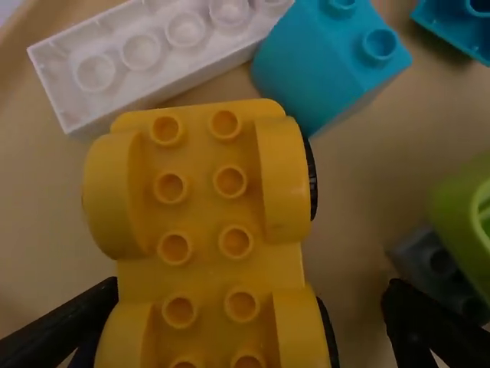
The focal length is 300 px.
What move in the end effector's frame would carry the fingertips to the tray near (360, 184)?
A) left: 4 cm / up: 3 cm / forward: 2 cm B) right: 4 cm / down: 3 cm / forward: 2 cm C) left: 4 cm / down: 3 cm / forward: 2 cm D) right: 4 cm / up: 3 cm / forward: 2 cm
D
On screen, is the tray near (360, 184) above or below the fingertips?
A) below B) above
B
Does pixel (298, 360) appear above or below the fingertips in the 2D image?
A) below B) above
A
